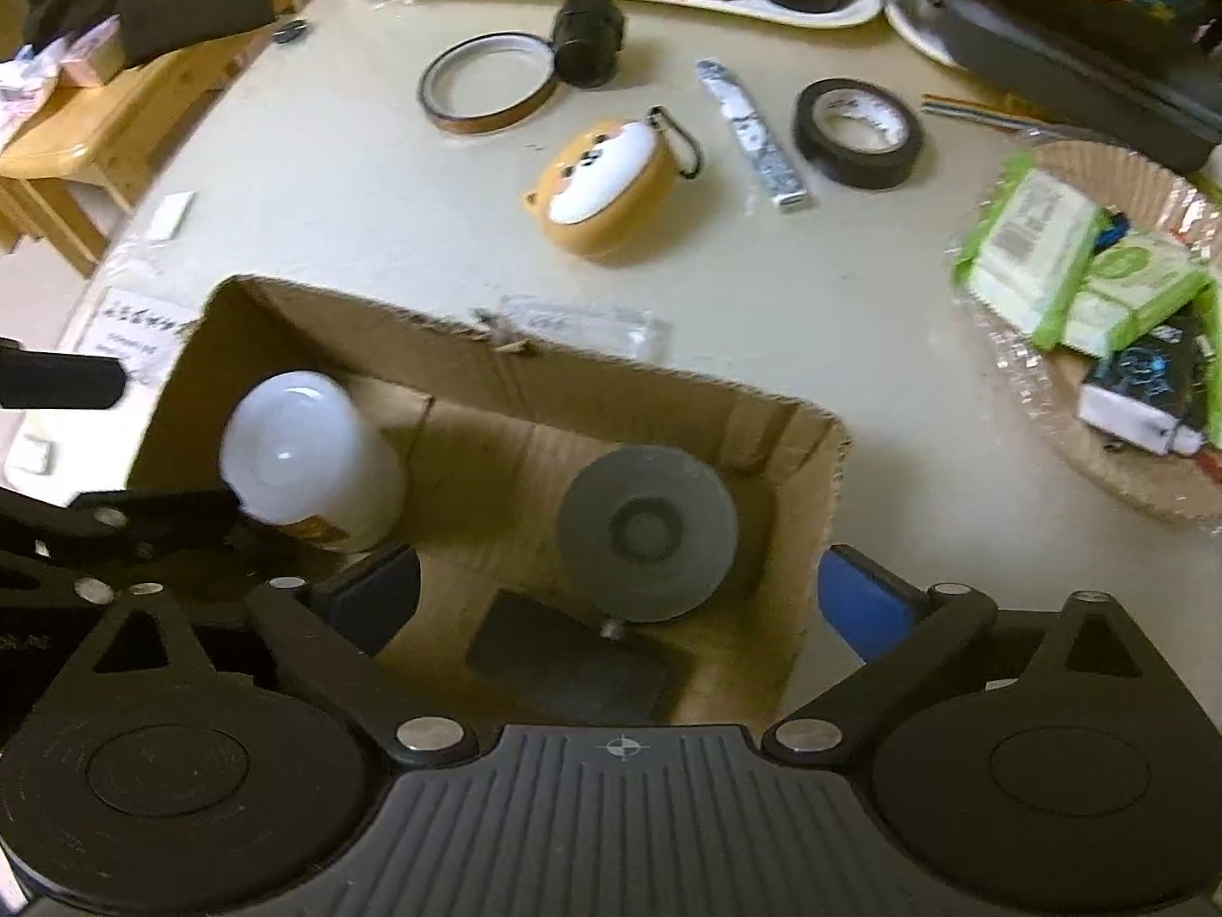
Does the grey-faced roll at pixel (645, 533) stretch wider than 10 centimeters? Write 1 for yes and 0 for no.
0

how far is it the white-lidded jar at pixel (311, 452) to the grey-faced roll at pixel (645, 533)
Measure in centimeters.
Straight line: 11.2 centimeters.

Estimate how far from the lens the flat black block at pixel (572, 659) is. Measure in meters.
I'd estimate 0.213 meters.

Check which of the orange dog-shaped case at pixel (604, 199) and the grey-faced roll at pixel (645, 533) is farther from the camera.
It would be the orange dog-shaped case.

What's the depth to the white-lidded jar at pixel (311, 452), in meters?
About 0.195 meters from the camera.

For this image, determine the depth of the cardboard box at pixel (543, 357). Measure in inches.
8.0 inches or so.

